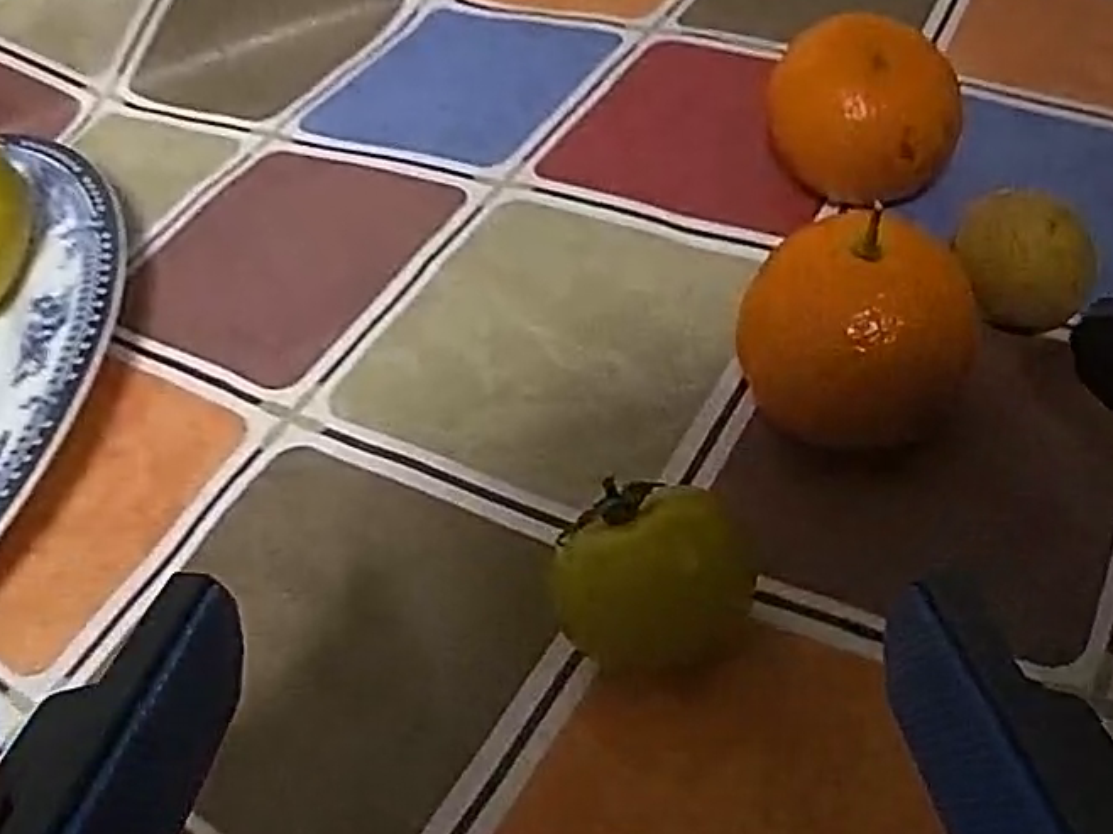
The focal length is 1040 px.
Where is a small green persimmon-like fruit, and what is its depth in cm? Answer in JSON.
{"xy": [652, 576], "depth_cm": 13.9}
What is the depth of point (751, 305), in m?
0.169
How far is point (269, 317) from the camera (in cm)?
22.2
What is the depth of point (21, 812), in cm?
7.0
